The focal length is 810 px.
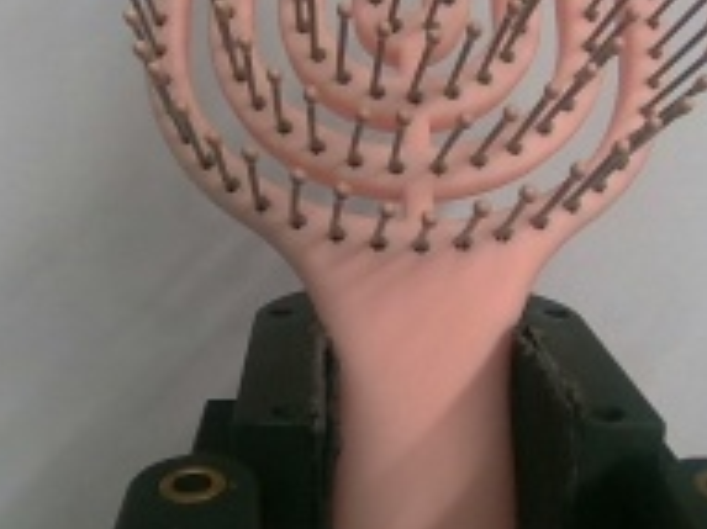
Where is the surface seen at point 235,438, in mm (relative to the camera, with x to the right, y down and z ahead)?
(-11, 17, 76)

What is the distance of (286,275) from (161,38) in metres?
0.077

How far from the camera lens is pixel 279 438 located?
0.076 m

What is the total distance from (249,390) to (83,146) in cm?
10.8

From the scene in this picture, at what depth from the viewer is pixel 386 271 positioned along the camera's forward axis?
0.291ft

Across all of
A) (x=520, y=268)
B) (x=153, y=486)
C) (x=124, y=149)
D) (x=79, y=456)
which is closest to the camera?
(x=153, y=486)

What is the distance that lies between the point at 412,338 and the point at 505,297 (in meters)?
0.012

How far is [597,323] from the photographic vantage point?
0.548 feet

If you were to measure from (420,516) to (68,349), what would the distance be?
9.2cm

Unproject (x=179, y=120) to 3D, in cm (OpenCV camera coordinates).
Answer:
(-1.9, -1.6, 9.0)

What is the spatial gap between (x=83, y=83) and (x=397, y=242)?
0.386 feet

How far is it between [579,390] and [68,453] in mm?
102

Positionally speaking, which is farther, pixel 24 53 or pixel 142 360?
pixel 24 53

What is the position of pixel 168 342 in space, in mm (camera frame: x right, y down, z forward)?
(-36, 15, 156)

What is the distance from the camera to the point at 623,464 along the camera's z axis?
0.247ft

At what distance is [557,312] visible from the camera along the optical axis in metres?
0.099

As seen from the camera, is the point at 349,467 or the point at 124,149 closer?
the point at 349,467

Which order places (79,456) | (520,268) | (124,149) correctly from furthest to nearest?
(124,149) → (79,456) → (520,268)

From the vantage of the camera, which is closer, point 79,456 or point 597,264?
point 79,456

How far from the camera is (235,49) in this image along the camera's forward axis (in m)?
0.091

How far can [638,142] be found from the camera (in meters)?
0.092

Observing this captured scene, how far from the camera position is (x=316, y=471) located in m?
0.078

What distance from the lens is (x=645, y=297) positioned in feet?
0.559
